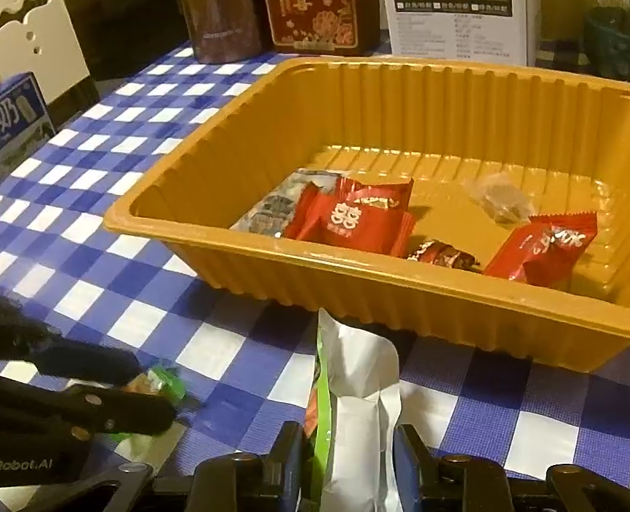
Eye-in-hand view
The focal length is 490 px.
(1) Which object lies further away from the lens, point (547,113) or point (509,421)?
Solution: Seen from the camera, of point (547,113) and point (509,421) the further one is point (547,113).
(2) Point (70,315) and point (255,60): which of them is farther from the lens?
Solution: In this photo, of point (70,315) and point (255,60), the more distant one is point (255,60).
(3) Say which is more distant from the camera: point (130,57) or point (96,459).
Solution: Of point (130,57) and point (96,459), the one farther from the camera is point (130,57).
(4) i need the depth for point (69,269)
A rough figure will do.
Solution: The scene depth at point (69,269) is 32 centimeters.
